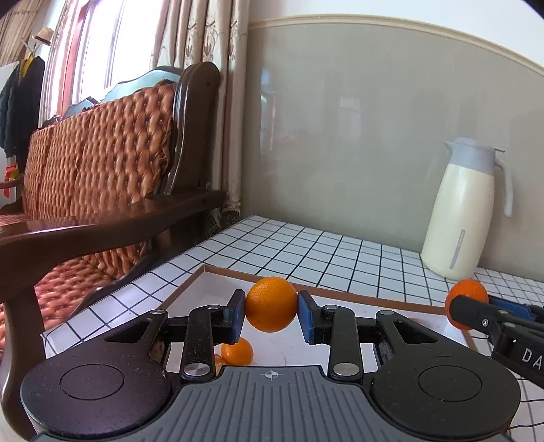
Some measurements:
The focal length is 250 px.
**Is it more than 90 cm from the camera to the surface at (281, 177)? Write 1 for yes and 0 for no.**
0

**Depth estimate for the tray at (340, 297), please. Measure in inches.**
Maybe 11.0 in.

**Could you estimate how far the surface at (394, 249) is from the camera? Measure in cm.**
Around 53.0 cm.

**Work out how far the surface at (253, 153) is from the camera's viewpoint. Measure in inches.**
I'd estimate 26.1 in.

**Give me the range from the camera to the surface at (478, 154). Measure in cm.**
It's 33.0 cm away.

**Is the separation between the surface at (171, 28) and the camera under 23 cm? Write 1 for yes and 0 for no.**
0

